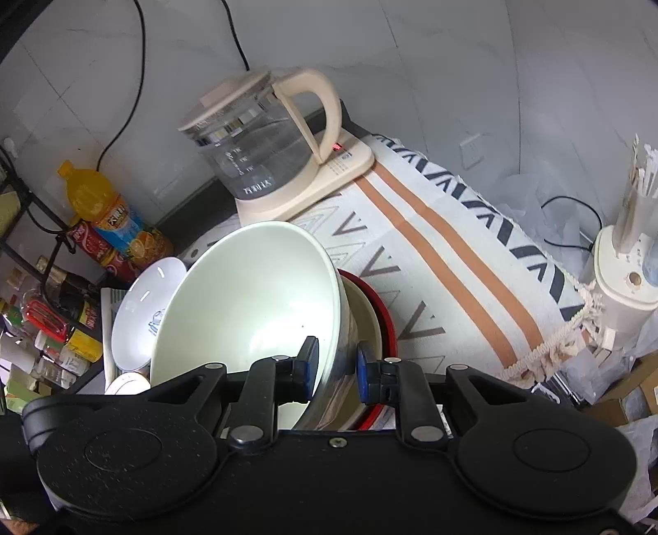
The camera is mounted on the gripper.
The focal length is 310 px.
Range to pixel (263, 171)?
37.0 centimeters

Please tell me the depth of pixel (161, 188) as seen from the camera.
49.6 centimeters

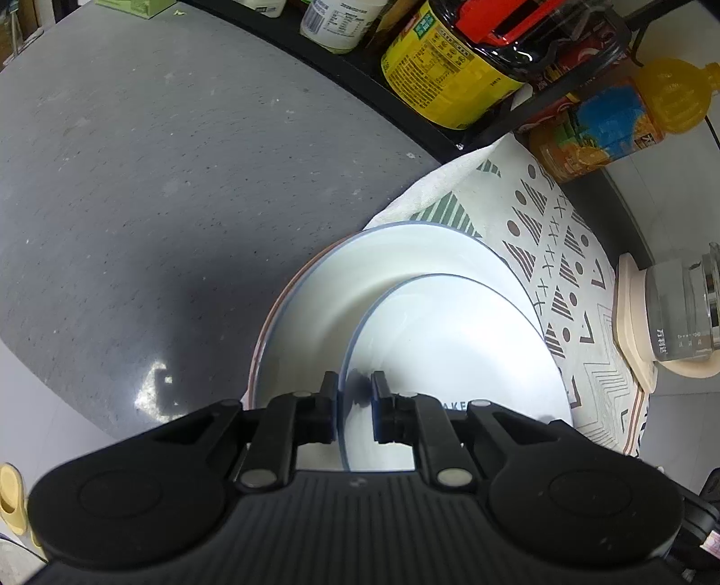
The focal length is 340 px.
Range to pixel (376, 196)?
22.8 centimeters

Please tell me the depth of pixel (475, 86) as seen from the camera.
18.5 centimeters

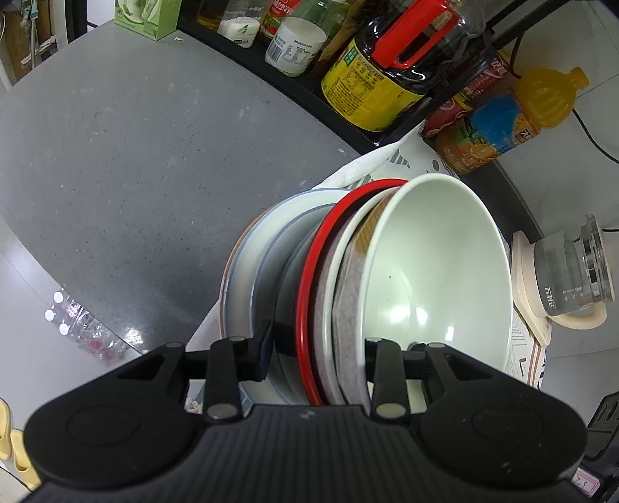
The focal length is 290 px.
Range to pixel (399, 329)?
18.4 centimeters

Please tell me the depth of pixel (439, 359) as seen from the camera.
8.4 centimeters

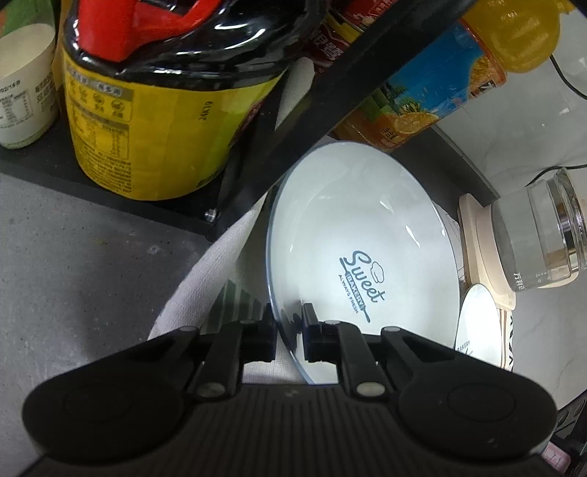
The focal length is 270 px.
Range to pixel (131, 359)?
6.6 centimeters

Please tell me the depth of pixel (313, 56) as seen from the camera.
17.2 centimeters

